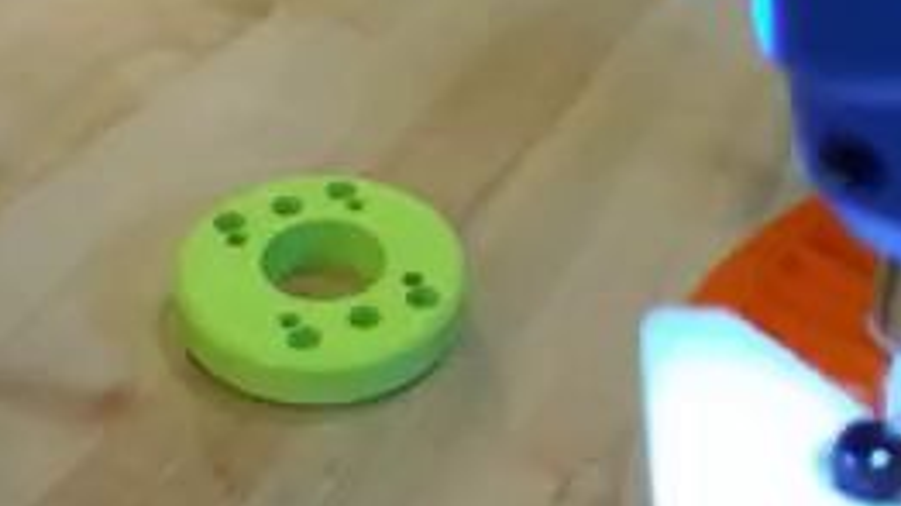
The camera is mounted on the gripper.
**I'm about to grab the lime-green disc at x=318, y=259. How wide is it?
[1] 8.4 centimetres
[2] 12.2 centimetres**
1

**distance from camera to the lime-green disc at x=318, y=259?
[1] 60.0 centimetres
[2] 40.6 centimetres**
2

